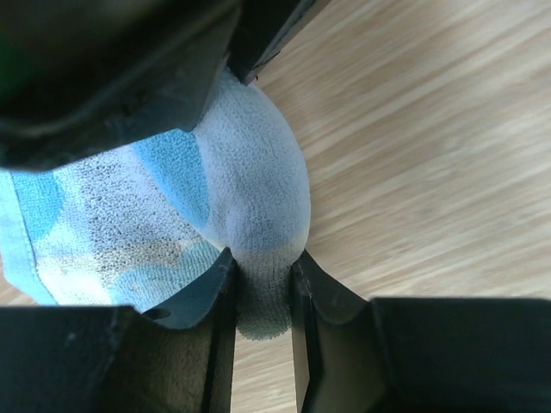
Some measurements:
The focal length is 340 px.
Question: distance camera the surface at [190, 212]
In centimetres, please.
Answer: Approximately 14.2cm

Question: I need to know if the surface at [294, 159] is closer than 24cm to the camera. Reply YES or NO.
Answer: YES

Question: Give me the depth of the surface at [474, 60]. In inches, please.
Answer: Approximately 4.6in

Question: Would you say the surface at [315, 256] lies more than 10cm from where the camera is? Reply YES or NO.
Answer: YES

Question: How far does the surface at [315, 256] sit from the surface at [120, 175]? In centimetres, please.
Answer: Approximately 9.3cm

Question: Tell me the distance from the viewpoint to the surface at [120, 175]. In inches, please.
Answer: Approximately 5.7in

